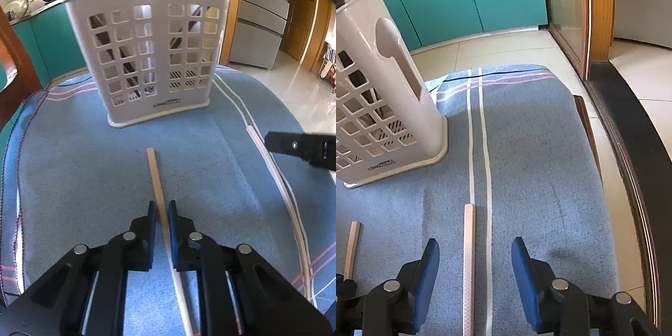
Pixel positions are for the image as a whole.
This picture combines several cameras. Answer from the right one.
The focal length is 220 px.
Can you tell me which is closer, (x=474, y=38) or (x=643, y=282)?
(x=643, y=282)

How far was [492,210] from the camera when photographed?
0.511ft

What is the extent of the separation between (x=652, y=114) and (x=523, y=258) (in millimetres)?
951

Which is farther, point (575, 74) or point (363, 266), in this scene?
point (575, 74)

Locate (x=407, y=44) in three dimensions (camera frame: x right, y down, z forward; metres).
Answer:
(-0.619, -0.867, 1.209)

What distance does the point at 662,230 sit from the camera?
0.511 meters

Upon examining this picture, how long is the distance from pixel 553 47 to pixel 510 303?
1271 mm

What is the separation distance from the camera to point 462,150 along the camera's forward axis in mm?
191

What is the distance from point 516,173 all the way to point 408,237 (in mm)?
100

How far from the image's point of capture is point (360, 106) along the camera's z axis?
0.127 meters

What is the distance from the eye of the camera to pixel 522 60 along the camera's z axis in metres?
1.045

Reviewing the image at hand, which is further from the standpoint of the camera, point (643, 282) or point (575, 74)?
point (575, 74)

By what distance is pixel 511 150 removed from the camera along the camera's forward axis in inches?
6.98

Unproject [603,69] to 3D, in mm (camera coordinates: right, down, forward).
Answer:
(504, -496, 928)

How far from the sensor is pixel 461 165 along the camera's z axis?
0.182 metres

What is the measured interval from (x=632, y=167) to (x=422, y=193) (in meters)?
0.671

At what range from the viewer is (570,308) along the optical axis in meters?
0.062
